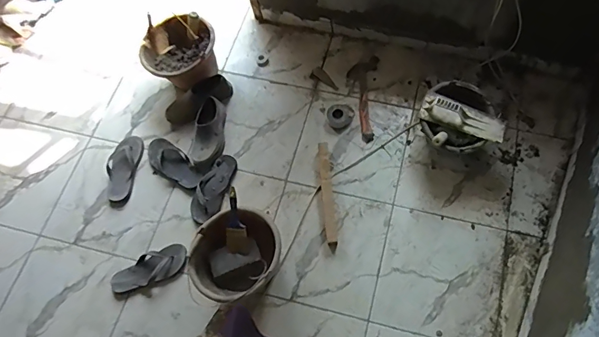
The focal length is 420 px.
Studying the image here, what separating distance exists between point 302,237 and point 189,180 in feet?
1.569

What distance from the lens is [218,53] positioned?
1.842m

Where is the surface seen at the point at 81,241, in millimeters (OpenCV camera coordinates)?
(-771, 261, 1624)

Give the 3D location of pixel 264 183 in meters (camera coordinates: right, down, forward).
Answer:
(-0.123, 0.054, 1.593)

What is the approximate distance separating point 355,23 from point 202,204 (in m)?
0.938

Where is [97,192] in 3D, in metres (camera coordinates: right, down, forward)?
(-0.741, 0.087, 1.673)

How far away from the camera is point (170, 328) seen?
148.7cm

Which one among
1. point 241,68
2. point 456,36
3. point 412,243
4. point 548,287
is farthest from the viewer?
point 241,68

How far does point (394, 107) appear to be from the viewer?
5.405 ft

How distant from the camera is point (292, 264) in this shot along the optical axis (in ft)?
4.807

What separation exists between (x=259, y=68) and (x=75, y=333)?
3.827 ft

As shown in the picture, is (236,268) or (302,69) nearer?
(236,268)

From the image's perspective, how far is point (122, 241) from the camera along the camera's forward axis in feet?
5.250

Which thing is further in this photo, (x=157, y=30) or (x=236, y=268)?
(x=157, y=30)

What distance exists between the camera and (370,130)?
5.256ft

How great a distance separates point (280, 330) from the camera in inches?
54.81

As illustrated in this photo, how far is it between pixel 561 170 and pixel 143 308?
155.9 cm

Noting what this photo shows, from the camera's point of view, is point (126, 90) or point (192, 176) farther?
point (126, 90)

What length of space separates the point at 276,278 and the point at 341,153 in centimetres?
51.2

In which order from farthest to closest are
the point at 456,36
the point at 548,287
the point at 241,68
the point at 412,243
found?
1. the point at 241,68
2. the point at 456,36
3. the point at 412,243
4. the point at 548,287

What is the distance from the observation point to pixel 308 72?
174.8cm

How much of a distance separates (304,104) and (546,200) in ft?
3.210

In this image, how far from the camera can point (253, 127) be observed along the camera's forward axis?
5.482 ft
